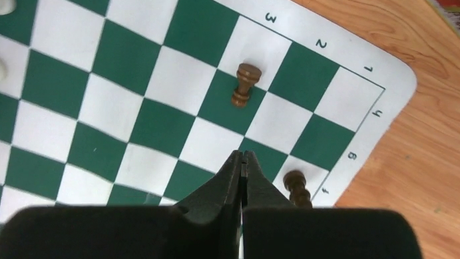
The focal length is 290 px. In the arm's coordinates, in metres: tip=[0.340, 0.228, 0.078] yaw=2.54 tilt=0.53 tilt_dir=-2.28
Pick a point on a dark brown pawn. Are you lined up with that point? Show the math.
Dark brown pawn: pixel (248, 73)
Where the gripper would land: (241, 120)
Gap right in the image ≈ 0.005 m
Gap up in the image ≈ 0.035 m
Image right, in the arm's axes = (cos(yaw), sin(yaw)) = (cos(2.54), sin(2.54)) = (-0.824, 0.566)
Image up, in the arm's axes = (-sin(yaw), cos(yaw)) = (-0.566, -0.824)
Move = gap right * image right + gap up * image up = 0.005 * (-0.824, 0.566) + 0.035 * (-0.566, -0.824) = (-0.024, -0.026) m
New position = tip + move = (0.340, 0.228) + (-0.024, -0.026) = (0.316, 0.202) m
Length of the move = sqrt((-0.024)^2 + (-0.026)^2) = 0.035 m
Lined up (within 0.02 m)? 0.035 >= 0.02, so no
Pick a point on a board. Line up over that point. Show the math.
Board: pixel (127, 37)
Where the gripper would land: (241, 120)
Gap right in the image ≈ -0.070 m
Gap up in the image ≈ 0.058 m
Image right, in the arm's axes = (cos(yaw), sin(yaw)) = (cos(2.54), sin(2.54)) = (-0.824, 0.566)
Image up, in the arm's axes = (-sin(yaw), cos(yaw)) = (-0.566, -0.824)
Move = gap right * image right + gap up * image up = -0.070 * (-0.824, 0.566) + 0.058 * (-0.566, -0.824) = (0.025, -0.087) m
New position = tip + move = (0.340, 0.228) + (0.025, -0.087) = (0.365, 0.141) m
Length of the move = sqrt(0.025^2 + (-0.087)^2) = 0.091 m
Already lined up (within 0.02 m)? 0.091 >= 0.02, so no
